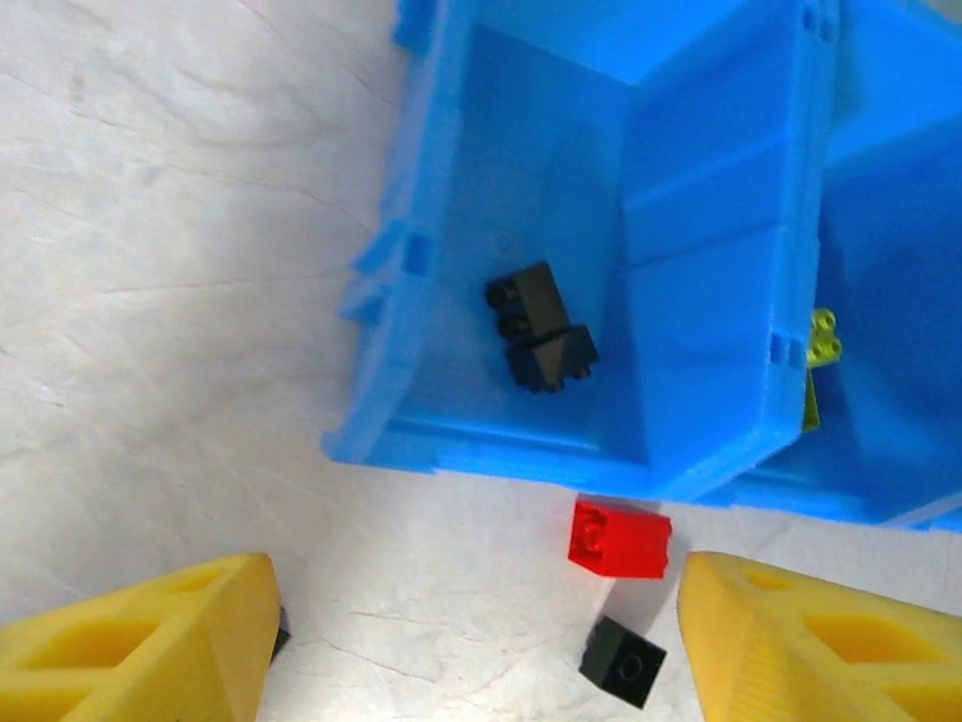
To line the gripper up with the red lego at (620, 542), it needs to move 2.8 inches right.
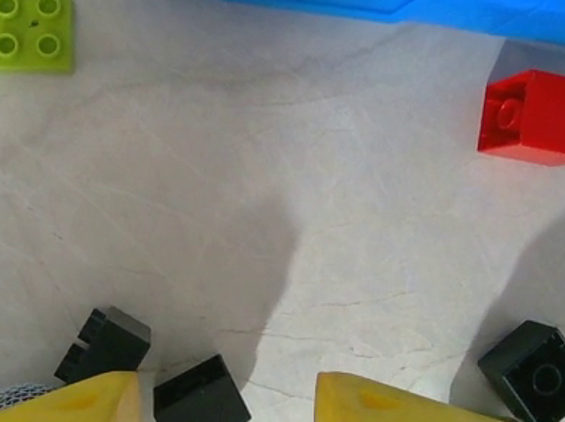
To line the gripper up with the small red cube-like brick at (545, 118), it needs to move 5.1 inches right.
